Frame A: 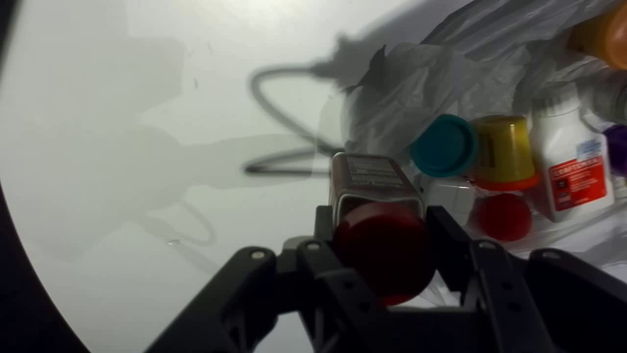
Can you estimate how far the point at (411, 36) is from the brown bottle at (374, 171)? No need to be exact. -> Just about 0.16 metres.
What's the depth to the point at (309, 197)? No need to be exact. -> It's roughly 0.37 metres from the lens.
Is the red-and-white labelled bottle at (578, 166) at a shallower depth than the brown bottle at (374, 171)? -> No.
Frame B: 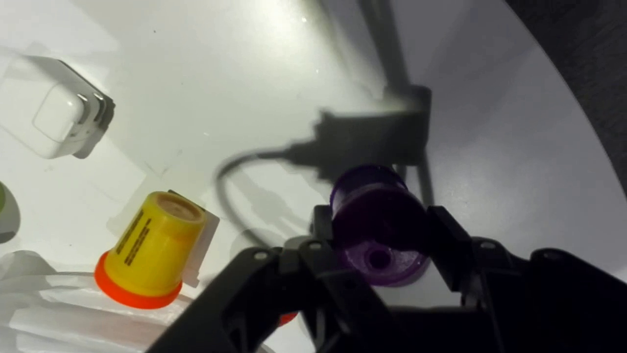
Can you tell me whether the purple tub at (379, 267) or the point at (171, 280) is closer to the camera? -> Looks like the purple tub at (379, 267).
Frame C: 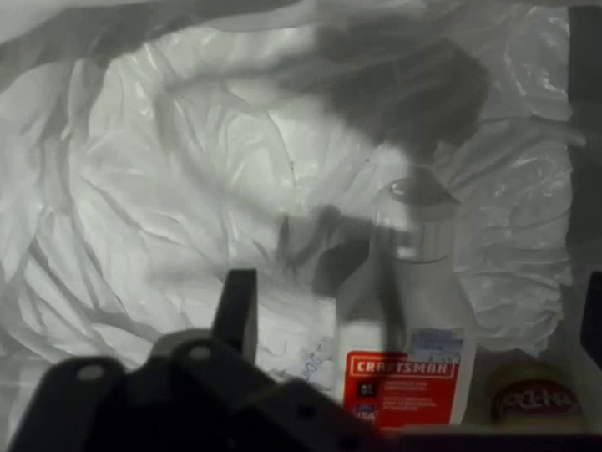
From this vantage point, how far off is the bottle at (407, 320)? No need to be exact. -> 0.24 metres.
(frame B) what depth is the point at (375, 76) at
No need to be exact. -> The point at (375, 76) sits about 0.21 metres away.
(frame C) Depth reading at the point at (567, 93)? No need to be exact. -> Close to 0.22 metres.
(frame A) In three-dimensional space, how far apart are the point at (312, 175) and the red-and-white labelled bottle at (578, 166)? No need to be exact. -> They're about 0.23 metres apart.
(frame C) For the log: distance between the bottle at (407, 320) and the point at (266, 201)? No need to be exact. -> Estimated: 0.07 metres.
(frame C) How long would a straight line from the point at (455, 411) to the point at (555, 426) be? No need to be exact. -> My estimate is 0.04 metres.
